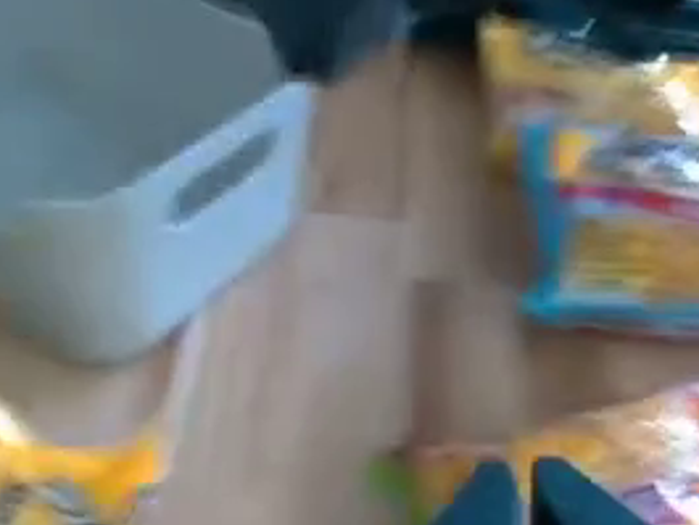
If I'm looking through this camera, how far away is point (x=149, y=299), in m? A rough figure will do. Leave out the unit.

0.32

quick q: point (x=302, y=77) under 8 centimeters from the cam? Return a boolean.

False

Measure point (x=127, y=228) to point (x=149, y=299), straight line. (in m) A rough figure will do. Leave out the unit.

0.04

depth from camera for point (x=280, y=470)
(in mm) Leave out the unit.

298

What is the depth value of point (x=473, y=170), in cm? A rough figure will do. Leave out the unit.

44

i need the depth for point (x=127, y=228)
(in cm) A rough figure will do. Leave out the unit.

29

